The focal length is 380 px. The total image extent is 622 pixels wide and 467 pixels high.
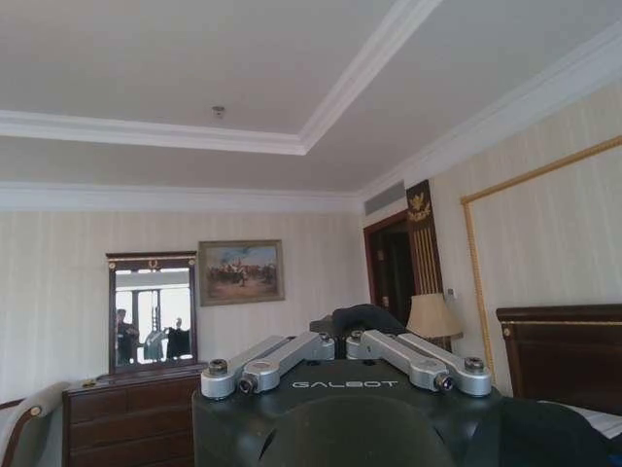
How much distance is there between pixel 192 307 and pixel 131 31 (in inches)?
89.71

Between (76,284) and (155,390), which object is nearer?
(155,390)

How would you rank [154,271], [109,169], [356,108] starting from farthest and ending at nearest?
[154,271] > [109,169] > [356,108]

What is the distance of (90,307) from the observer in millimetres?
3117

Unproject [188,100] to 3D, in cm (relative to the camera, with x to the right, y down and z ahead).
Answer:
(-76.0, -84.0, 232.5)

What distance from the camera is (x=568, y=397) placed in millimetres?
2030

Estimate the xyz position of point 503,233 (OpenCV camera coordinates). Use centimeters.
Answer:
(122.5, -3.6, 244.7)

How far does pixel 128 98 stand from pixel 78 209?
144.3 centimetres

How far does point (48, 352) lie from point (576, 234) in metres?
3.697

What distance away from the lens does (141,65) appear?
77.16 inches

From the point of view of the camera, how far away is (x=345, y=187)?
12.992 feet

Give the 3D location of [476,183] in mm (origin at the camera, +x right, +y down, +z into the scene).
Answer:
(1138, -384, 2653)

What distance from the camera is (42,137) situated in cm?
235.8

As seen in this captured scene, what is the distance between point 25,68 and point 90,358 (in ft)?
7.132

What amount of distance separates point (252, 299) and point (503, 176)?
2345 mm

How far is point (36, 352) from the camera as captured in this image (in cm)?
293.0

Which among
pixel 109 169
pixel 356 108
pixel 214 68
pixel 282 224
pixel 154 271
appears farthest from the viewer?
pixel 282 224

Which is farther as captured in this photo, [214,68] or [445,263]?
[445,263]

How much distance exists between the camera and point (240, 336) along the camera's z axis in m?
3.512

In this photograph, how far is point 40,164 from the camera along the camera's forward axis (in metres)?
2.740

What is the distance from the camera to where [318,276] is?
389.6 cm

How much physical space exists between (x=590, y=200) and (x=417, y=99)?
1.084m
